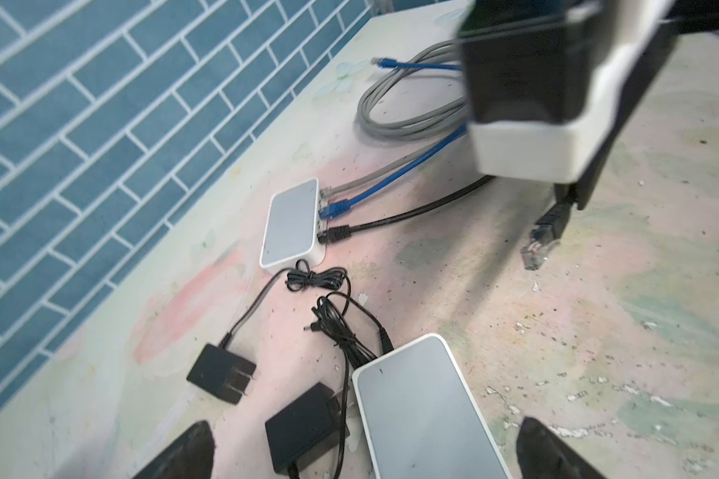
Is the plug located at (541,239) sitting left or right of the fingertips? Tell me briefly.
I'm going with right.
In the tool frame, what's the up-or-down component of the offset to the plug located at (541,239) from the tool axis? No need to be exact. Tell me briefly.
Around 2 cm up, I think.
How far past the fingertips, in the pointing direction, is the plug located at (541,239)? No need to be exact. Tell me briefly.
Roughly 9 cm ahead of the tips.
